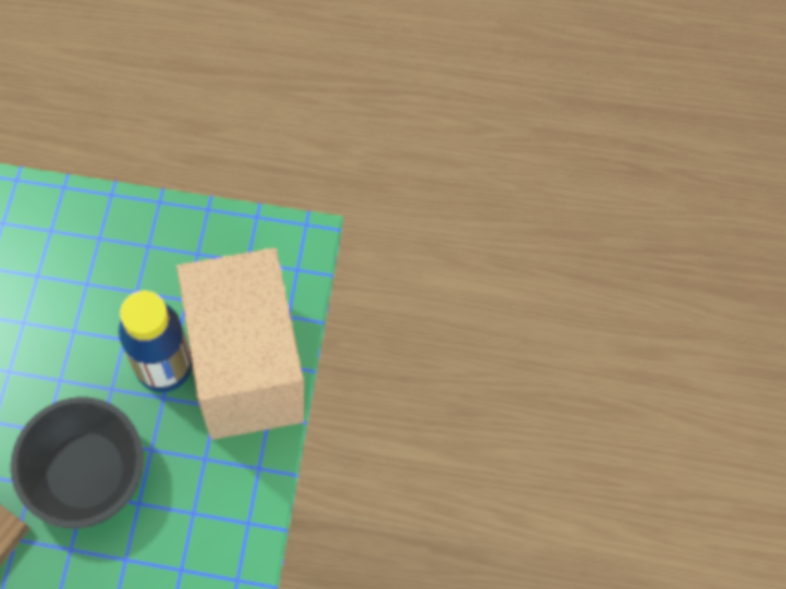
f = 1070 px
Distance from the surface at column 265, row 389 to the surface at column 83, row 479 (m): 0.17
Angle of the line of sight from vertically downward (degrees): 23
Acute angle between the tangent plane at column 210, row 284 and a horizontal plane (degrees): 0
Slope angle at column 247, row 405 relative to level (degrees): 90
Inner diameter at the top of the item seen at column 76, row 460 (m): 0.08
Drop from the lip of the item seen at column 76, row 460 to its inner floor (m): 0.03
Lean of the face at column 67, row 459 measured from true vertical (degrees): 90
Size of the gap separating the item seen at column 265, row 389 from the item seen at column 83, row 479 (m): 0.05
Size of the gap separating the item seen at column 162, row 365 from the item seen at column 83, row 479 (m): 0.03
